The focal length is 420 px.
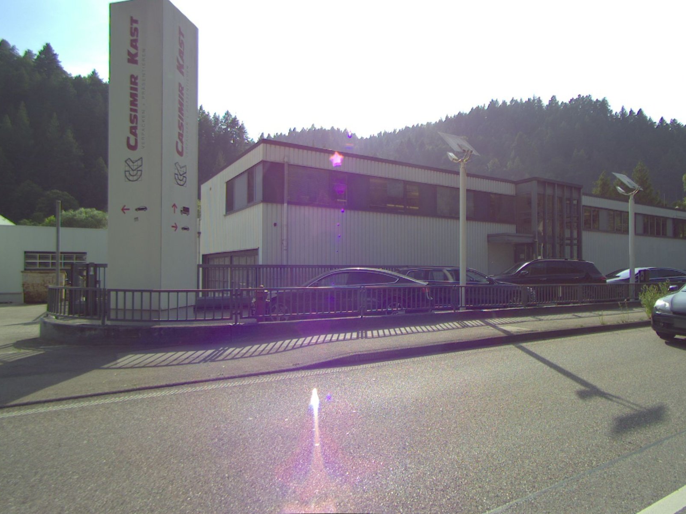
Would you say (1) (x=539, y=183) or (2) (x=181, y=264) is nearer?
(2) (x=181, y=264)

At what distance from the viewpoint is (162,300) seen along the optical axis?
786cm

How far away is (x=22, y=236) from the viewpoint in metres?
38.2

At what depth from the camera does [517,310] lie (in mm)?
11357

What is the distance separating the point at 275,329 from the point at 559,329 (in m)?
5.95

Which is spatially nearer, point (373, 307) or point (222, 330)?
point (222, 330)

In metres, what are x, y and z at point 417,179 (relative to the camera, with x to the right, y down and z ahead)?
(3.64, -3.66, 20.79)

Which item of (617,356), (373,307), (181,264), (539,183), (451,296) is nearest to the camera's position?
(617,356)

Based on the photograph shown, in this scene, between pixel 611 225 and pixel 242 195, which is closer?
pixel 242 195

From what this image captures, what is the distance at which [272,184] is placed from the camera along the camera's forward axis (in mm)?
16813

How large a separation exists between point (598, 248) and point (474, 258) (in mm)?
12494

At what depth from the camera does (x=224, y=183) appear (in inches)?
812

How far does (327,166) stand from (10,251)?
117 ft

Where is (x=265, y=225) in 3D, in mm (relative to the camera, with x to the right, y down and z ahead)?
(-3064, -1206, 16641)

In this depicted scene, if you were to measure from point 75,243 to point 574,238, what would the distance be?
4251 cm

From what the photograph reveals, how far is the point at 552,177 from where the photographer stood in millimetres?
24452

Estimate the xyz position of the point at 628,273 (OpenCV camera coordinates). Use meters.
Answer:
(11.41, 0.62, 17.10)

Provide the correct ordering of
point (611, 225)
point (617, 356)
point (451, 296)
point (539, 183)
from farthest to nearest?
point (611, 225) > point (539, 183) > point (451, 296) > point (617, 356)

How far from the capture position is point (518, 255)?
24.8m

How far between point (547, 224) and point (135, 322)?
2637 centimetres

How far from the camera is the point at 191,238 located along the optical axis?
8735 mm

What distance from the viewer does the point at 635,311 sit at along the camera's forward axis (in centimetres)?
1191

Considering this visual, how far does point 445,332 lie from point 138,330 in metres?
5.29
